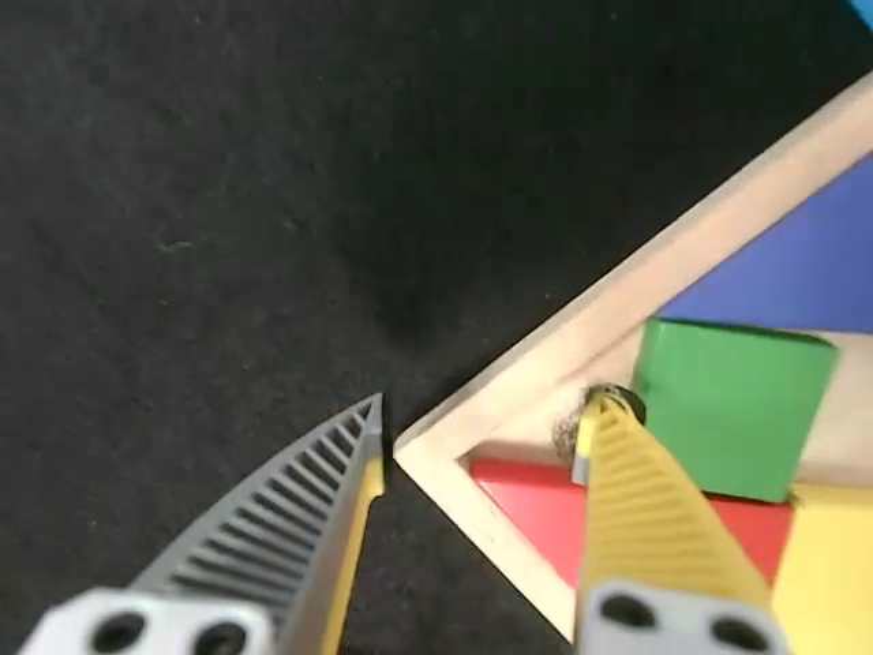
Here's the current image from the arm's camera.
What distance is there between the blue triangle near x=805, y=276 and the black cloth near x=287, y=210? Roughly 10.1 centimetres
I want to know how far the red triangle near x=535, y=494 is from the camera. Roughly 13.3 centimetres
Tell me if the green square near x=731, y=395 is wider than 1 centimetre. Yep
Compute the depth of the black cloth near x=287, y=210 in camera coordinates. Roughly 12.6 centimetres
